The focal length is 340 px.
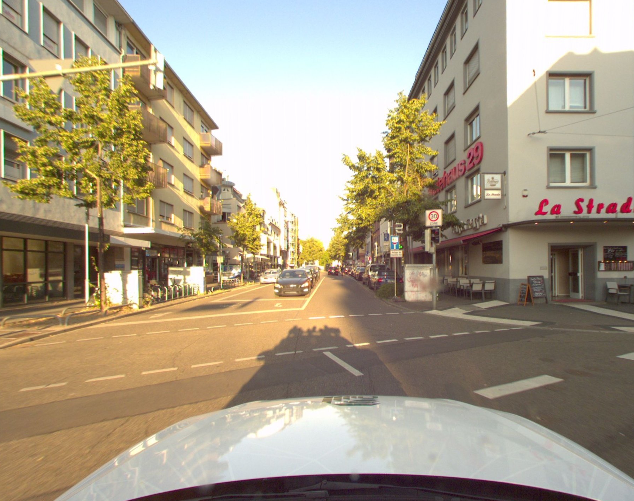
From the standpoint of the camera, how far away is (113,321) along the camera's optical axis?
36.9ft

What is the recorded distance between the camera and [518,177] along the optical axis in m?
13.4

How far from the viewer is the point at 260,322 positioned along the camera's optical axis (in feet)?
31.2

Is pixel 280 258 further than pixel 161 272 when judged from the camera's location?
Yes

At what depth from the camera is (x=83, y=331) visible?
9506mm

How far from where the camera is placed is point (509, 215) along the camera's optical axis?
13438mm

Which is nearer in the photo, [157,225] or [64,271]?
[64,271]

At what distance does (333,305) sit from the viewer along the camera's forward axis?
13.2 metres

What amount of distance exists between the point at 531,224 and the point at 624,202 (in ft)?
10.0

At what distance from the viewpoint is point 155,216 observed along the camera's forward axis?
25481 mm

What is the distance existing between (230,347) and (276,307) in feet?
19.5

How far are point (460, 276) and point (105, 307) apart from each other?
16.1 meters

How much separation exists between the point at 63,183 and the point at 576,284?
2137 cm

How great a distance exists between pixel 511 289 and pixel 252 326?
10.5 m

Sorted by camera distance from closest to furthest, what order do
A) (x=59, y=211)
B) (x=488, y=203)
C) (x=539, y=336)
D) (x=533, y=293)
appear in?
(x=539, y=336) < (x=533, y=293) < (x=488, y=203) < (x=59, y=211)

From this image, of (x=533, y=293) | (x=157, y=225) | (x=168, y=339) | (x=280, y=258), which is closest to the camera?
(x=168, y=339)

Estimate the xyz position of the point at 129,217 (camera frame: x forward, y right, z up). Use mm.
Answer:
(22361, -11501, 1959)

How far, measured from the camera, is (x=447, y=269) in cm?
2177

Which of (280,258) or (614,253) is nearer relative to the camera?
(614,253)

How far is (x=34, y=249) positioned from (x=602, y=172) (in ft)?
83.1

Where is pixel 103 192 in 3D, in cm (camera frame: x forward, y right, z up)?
(1365, -792, 212)

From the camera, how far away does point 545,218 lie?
39.2ft

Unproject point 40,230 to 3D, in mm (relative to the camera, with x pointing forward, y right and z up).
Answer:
(13532, -10085, 667)
